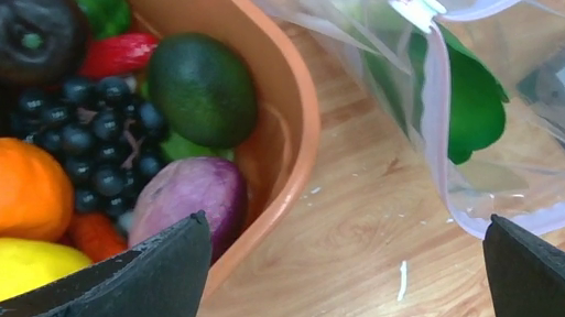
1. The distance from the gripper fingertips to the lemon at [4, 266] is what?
17.3 centimeters
